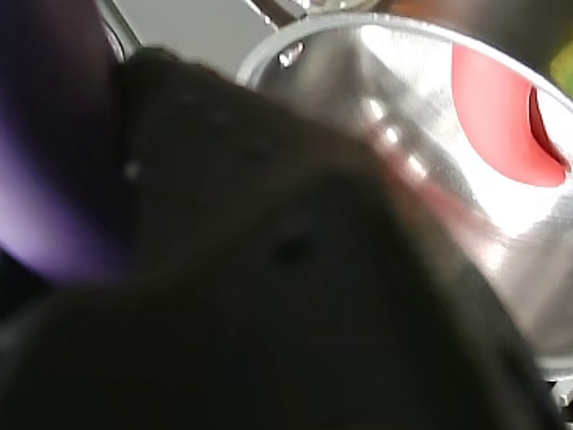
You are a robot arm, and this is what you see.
Input: What's the distance from my viewpoint to the spot at pixel (551, 302)? [cm]
Output: Around 33.9 cm.
Input: What distance is the spot at pixel (512, 276) from the camera at? [cm]
Output: Around 36.6 cm.
Input: What depth would a depth sensor at the camera report for the spot at pixel (517, 272)? [cm]
Output: Around 36.7 cm.
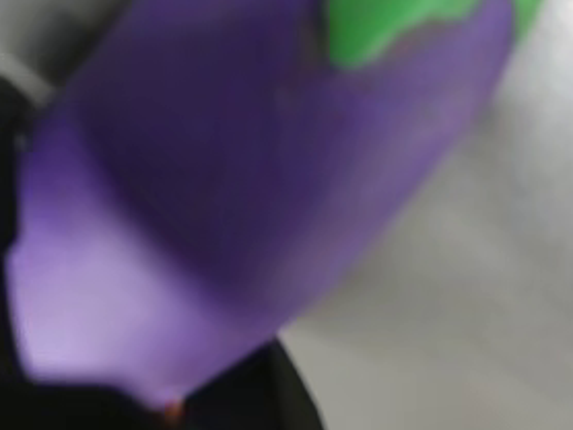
Input: What's the distance from my viewpoint to the spot at pixel (510, 235)? [cm]
Output: Around 11.9 cm.
Input: What distance is the spot at pixel (512, 258) from the camera at? [cm]
Output: Around 12.2 cm.
Input: What depth would a depth sensor at the camera report for the spot at pixel (526, 334)? [cm]
Output: Around 13.1 cm.
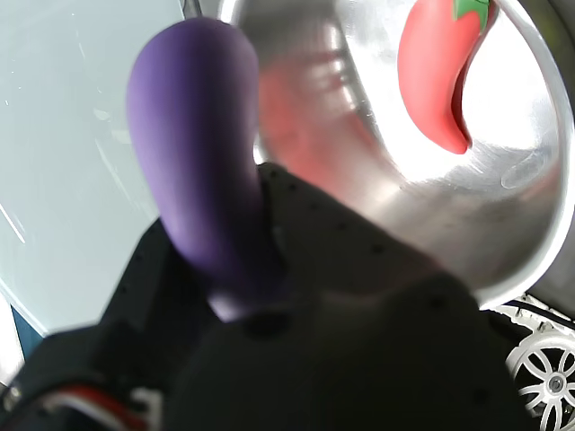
Input: What's the distance from my viewpoint to the red chilli at (441, 67)? [cm]
Output: Around 19.0 cm.
Input: What distance is the spot at pixel (74, 44) from the camera at? [cm]
Output: Around 34.9 cm.
Input: What depth would a depth sensor at the camera report for the spot at pixel (306, 166)? [cm]
Output: Around 27.5 cm.
